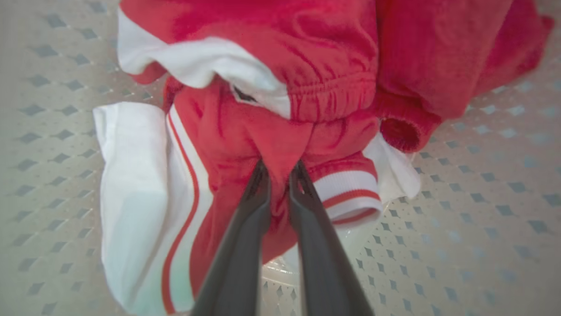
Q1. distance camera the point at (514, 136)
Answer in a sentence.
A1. From where the picture was taken, the point at (514, 136) is about 3.9 in away.

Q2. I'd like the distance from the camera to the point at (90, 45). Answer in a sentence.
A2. Relative to the camera, the point at (90, 45) sits at a depth of 4.5 in.

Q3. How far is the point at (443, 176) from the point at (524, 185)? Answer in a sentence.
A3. The real-world distance between the point at (443, 176) and the point at (524, 185) is approximately 1.7 in.

